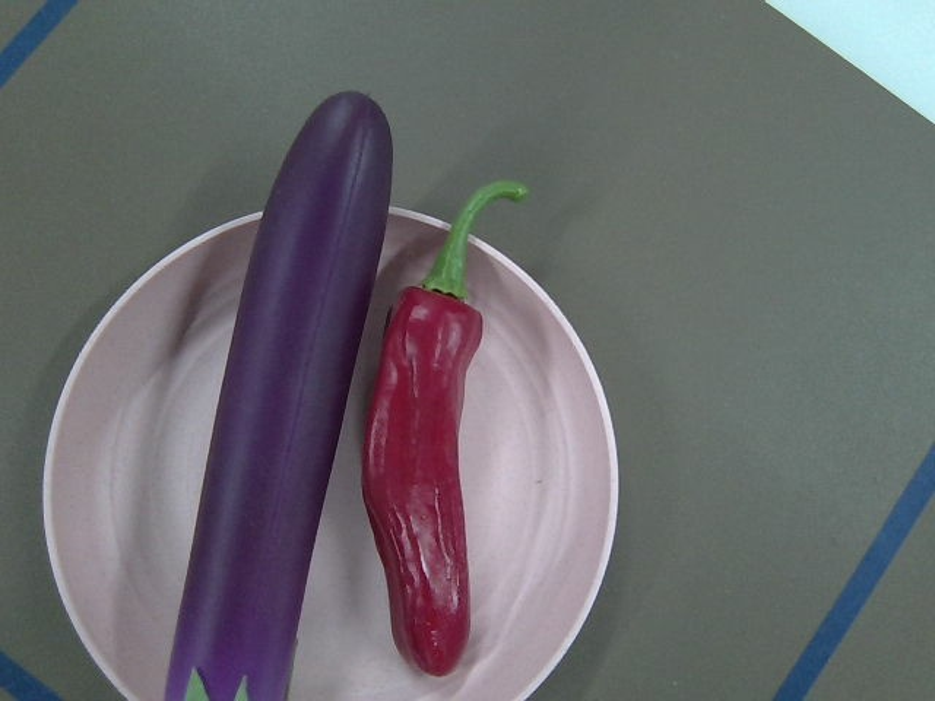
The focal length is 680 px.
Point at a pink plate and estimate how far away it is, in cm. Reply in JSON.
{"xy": [135, 415], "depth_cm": 25.4}
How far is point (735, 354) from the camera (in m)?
0.275
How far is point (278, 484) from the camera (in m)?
0.207
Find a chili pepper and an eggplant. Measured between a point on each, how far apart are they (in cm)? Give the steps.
Chili pepper: pixel (414, 500), depth ≈ 22.6 cm
Eggplant: pixel (310, 278), depth ≈ 20.7 cm
Gap in the image plane ≈ 7.8 cm
Depth gap = 22.6 − 20.7 = 1.9 cm
Total distance = √(gap in the image plane² + depth gap²) = √(7.8² + 1.9²) = 8.0 cm
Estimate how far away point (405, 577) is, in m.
0.230
